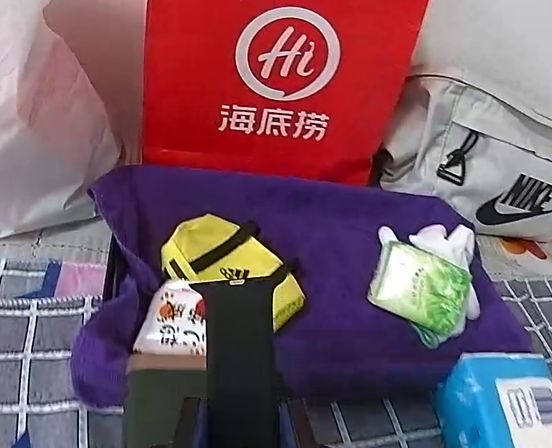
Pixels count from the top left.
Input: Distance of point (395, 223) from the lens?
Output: The depth is 447 millimetres.
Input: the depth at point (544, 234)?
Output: Its depth is about 526 millimetres.
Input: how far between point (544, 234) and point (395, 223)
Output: Best guess: 254 millimetres.
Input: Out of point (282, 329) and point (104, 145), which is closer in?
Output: Point (282, 329), it seems.
